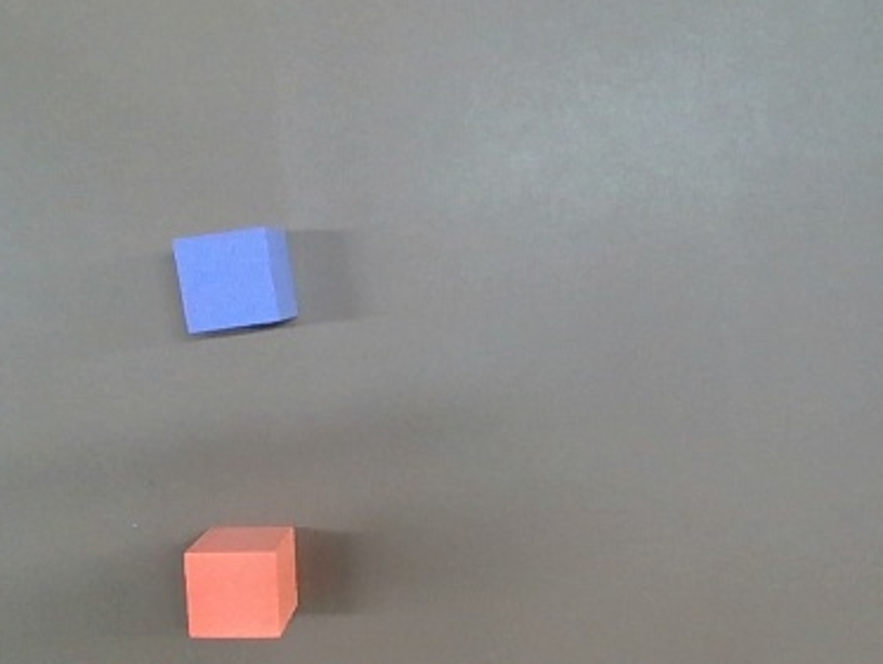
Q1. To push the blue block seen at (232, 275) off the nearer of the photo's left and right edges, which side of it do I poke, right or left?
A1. right

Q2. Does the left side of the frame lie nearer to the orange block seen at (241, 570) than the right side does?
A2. yes

